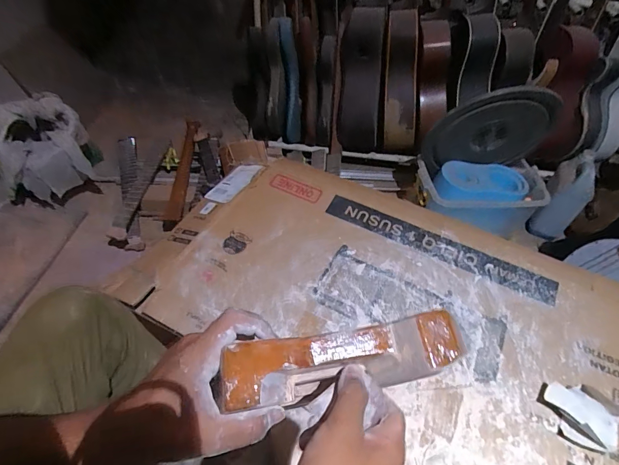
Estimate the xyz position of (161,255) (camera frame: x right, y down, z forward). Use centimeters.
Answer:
(-33.8, 5.1, 83.6)

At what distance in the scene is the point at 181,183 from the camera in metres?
1.400

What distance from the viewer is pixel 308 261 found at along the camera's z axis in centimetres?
78.7

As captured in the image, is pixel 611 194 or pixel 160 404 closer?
pixel 160 404

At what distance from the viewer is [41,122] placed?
1.240 meters

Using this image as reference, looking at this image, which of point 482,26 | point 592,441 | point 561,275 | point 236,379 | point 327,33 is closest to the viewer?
point 236,379

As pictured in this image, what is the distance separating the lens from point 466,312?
0.718m

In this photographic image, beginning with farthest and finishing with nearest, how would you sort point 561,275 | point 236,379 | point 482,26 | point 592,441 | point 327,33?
point 327,33 → point 482,26 → point 561,275 → point 592,441 → point 236,379

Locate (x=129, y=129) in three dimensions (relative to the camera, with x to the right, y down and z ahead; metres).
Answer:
(-0.920, -0.527, 1.874)

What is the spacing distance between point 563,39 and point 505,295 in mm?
1066

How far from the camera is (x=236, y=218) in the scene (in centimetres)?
86.7

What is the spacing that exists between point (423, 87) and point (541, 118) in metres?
0.413

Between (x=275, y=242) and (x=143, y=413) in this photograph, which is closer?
(x=143, y=413)

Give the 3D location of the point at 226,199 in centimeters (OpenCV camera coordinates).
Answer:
(-20.8, -8.4, 92.3)

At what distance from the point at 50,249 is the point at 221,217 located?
78.3 cm

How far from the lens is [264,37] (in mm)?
1466

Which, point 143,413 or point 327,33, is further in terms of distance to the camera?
point 327,33

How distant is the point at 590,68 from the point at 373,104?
2.474ft

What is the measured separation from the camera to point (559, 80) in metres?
1.323

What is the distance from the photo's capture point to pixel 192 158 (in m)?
1.445

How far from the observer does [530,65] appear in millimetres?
1278

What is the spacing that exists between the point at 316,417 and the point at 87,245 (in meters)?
1.262

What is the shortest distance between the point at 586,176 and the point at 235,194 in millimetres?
1135
